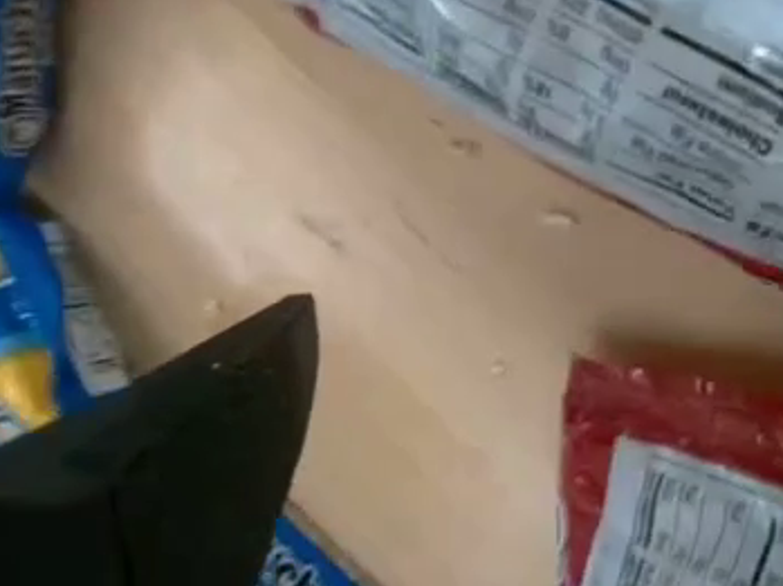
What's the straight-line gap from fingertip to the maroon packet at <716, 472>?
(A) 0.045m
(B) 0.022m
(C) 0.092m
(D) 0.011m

(A)

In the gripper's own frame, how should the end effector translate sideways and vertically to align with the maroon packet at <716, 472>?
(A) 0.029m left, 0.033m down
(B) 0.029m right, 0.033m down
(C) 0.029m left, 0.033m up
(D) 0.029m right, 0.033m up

(B)

